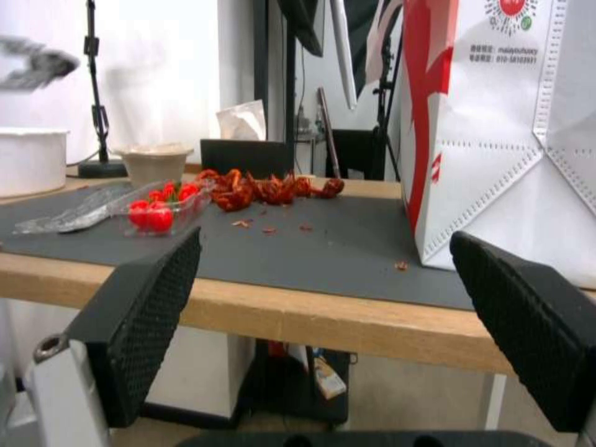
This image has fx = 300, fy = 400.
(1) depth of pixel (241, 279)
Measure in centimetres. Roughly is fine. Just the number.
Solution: 29
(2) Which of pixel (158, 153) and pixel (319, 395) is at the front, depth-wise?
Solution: pixel (158, 153)
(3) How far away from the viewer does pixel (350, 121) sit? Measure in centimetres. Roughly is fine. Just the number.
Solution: 283
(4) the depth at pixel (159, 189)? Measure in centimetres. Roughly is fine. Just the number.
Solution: 52
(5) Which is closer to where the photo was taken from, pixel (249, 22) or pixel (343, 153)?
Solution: pixel (249, 22)
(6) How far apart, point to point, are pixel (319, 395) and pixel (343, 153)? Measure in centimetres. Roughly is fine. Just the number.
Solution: 193
